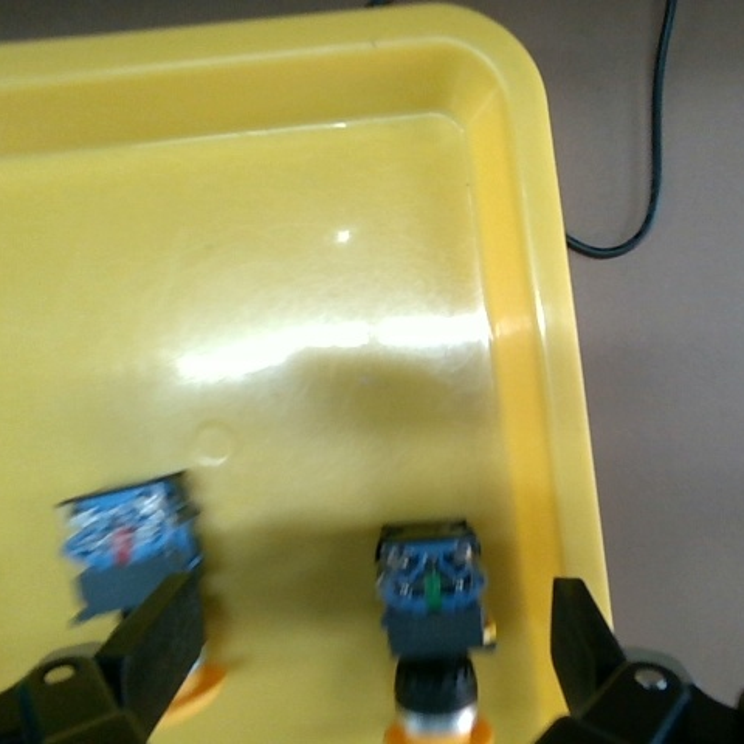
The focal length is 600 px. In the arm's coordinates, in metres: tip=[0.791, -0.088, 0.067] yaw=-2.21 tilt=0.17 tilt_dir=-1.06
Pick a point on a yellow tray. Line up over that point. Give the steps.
Yellow tray: pixel (253, 256)
Spot straight below the gripper: (379, 551)
Gap right in the image ≈ -0.045 m
Gap up in the image ≈ 0.106 m
Image right, in the arm's axes = (cos(yaw), sin(yaw)) = (cos(-2.21), sin(-2.21)) = (-0.597, -0.803)
Image up, in the arm's axes = (-sin(yaw), cos(yaw)) = (0.803, -0.597)
Move = gap right × image right + gap up × image up = -0.045 × (-0.597, -0.803) + 0.106 × (0.803, -0.597) = (0.112, -0.027) m
New position = tip + move = (0.791, -0.088) + (0.112, -0.027) = (0.903, -0.115) m
Length of the move = √(0.112² + (-0.027)²) = 0.115 m
Lined up to begin with (within 0.02 m)? 0.115 ≥ 0.02, so no
